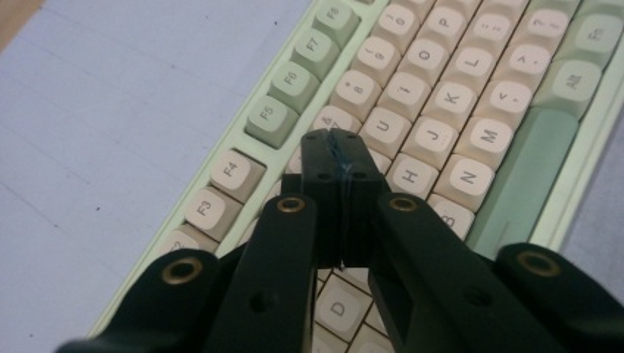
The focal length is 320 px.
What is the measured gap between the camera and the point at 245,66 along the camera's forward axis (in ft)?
0.644

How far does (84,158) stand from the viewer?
0.656ft

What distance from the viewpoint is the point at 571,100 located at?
122mm

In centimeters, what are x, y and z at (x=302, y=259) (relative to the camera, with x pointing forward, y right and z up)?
(6.1, -0.2, -1.6)

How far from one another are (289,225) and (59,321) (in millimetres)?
174

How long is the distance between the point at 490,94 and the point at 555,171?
0.123 ft

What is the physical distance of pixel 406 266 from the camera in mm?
63

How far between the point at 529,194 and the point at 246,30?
182mm

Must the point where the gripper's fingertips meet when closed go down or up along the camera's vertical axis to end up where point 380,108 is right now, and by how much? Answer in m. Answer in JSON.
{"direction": "up", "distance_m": 0.024}

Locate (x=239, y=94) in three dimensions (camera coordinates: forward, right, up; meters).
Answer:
(0.191, -0.044, 0.049)

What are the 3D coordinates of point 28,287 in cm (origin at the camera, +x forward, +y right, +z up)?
(17.9, -16.0, -6.2)

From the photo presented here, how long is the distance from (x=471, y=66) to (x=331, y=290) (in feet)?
0.351

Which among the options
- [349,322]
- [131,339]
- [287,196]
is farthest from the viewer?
[349,322]

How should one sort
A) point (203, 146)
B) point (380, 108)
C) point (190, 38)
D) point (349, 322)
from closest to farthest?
1. point (349, 322)
2. point (380, 108)
3. point (203, 146)
4. point (190, 38)

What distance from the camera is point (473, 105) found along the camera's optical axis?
0.432 ft

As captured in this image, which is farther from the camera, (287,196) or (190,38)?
(190,38)

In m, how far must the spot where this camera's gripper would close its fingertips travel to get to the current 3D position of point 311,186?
0.024

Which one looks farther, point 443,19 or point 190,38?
point 190,38

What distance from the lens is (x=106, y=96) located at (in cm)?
21.2

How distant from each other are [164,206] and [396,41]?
0.147 m

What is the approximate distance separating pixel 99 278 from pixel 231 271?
0.481 ft

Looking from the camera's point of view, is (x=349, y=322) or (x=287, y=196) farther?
(x=349, y=322)

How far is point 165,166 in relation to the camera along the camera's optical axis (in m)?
0.185

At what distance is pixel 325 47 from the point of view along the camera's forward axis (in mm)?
142

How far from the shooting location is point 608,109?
0.413 feet

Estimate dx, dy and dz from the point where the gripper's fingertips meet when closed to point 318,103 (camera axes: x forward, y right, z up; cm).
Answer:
(3.4, -0.2, 2.8)

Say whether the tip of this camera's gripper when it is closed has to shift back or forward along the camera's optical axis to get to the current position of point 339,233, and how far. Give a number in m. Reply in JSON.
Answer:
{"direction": "back", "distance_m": 0.019}
